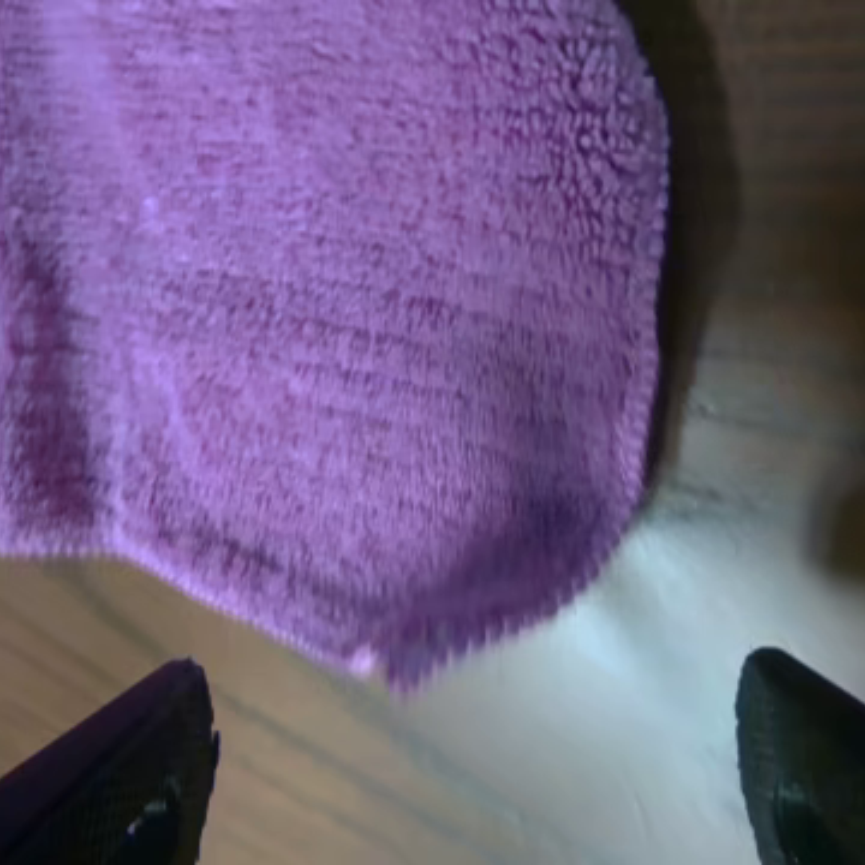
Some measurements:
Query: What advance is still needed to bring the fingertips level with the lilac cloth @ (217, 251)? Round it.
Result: 3 inches
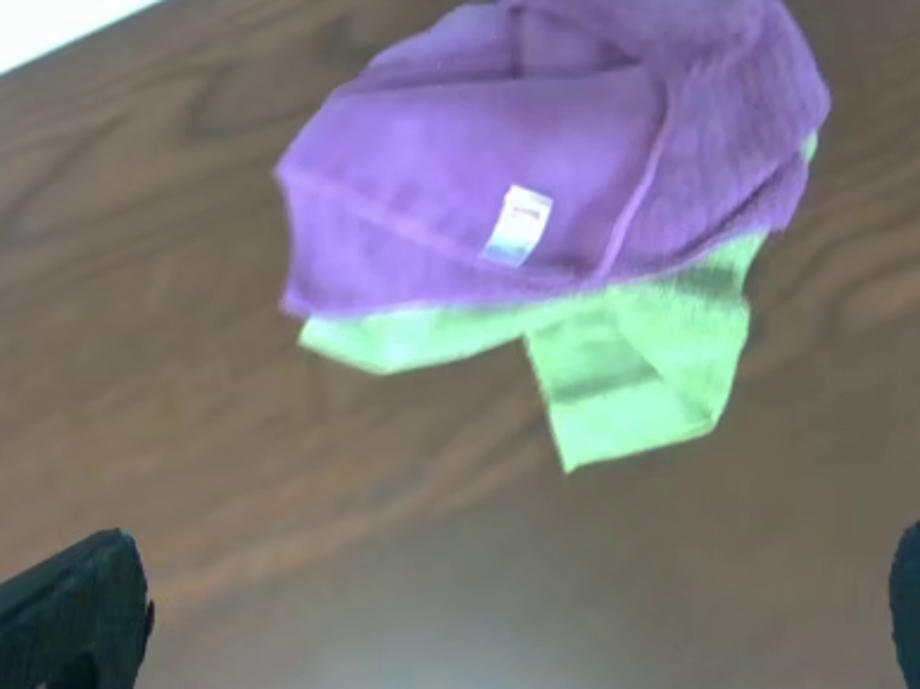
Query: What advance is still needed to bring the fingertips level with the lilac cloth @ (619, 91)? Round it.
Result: 11 inches
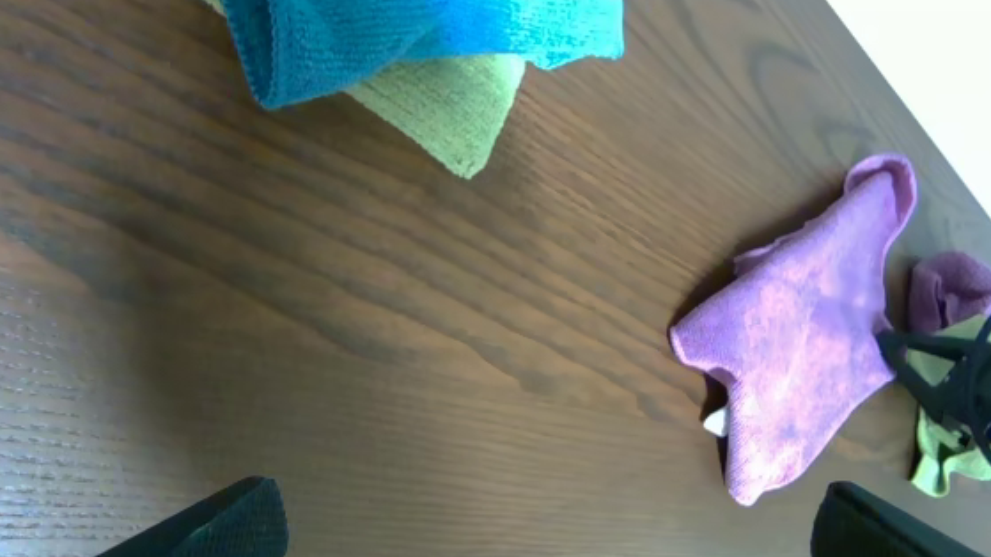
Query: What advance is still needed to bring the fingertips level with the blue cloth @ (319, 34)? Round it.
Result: 4 inches
